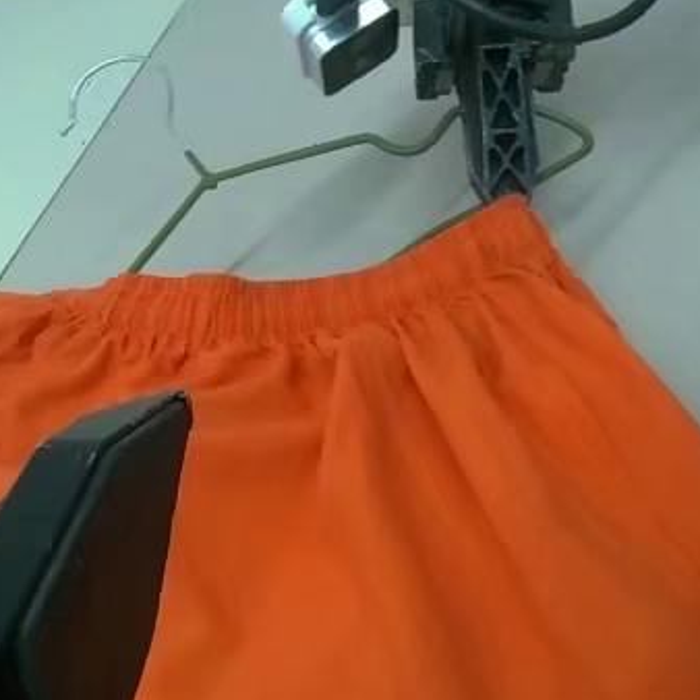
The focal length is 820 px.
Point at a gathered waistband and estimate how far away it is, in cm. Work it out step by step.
Location: (500, 241)
Edges: (106, 328), (548, 238)
Apparent size = √((548 - 106)² + (328 - 238)²) = 451 px
Actual size ≈ 18.4 cm
Distance = focal length · actual size / apparent size = 820 · 18.4 / 451 = 33.5 cm
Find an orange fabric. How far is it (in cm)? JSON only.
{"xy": [469, 593], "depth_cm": 24.5}
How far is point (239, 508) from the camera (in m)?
0.28
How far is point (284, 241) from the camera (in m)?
0.40
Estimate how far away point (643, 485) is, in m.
0.25
